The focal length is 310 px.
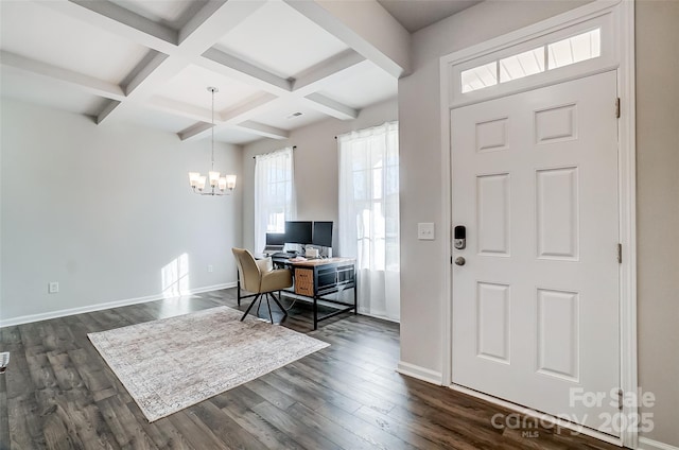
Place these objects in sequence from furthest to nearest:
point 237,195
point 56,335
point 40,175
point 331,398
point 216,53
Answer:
point 237,195, point 40,175, point 56,335, point 216,53, point 331,398

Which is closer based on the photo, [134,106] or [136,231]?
[134,106]

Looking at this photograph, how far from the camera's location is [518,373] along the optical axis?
201 cm

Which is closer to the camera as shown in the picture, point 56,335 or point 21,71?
point 21,71

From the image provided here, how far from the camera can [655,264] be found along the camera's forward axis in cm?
161

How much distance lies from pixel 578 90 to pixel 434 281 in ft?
4.91

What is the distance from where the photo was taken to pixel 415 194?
2459 mm

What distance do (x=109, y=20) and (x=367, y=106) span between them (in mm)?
2824

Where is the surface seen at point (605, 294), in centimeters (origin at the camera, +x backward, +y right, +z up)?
(-173, 149, -39)

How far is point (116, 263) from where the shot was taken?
4691 mm

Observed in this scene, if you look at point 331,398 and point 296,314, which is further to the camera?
point 296,314

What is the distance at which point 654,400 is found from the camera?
63.5 inches

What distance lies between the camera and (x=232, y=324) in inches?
149

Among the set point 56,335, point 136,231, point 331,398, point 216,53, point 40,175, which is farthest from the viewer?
point 136,231

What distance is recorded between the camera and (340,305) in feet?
14.8

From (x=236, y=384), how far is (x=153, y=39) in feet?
9.05

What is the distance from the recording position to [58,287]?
4.20 metres

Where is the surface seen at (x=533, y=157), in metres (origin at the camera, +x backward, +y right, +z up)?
(-1.94, 1.22, 0.42)

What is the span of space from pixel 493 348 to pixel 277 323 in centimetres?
254

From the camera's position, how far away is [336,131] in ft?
15.0

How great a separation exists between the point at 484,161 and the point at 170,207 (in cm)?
502

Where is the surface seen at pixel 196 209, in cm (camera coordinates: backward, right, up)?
(-564, -261, 28)

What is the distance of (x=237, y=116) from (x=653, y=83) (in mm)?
4072
